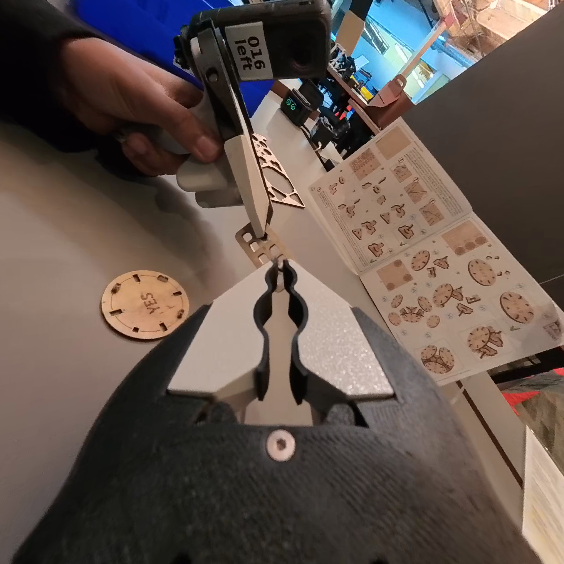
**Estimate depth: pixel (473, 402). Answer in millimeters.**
around 372 millimetres

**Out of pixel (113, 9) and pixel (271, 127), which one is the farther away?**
pixel (271, 127)

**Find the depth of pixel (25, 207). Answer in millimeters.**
around 153 millimetres

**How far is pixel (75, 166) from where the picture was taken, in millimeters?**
around 190 millimetres

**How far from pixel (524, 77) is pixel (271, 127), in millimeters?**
around 417 millimetres

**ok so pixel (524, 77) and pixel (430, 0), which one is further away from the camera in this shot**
pixel (430, 0)

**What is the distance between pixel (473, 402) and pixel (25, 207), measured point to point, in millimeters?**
around 568 millimetres

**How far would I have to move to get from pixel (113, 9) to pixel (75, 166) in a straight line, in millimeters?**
around 291 millimetres

